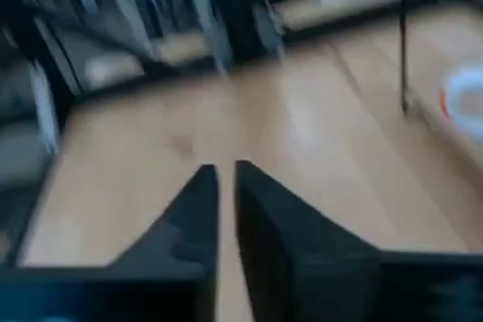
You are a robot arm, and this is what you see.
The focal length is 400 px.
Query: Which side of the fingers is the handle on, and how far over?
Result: 227mm right
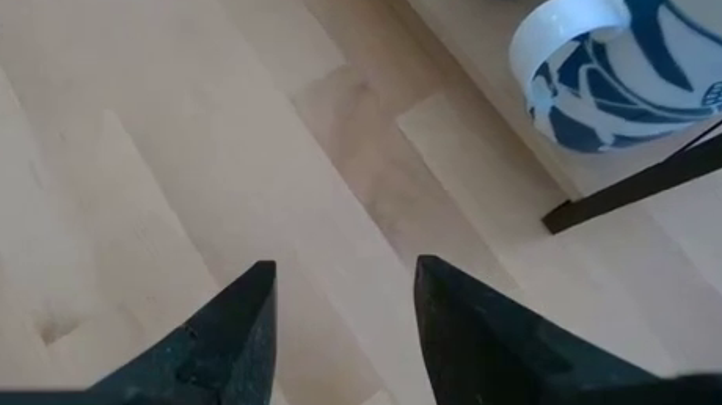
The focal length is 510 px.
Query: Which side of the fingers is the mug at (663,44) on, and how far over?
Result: 111mm right
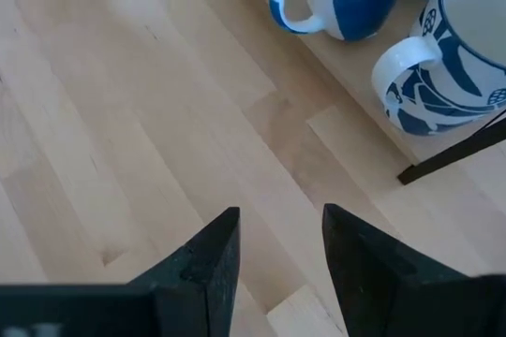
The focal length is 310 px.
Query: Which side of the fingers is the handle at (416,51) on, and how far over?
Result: 83mm right
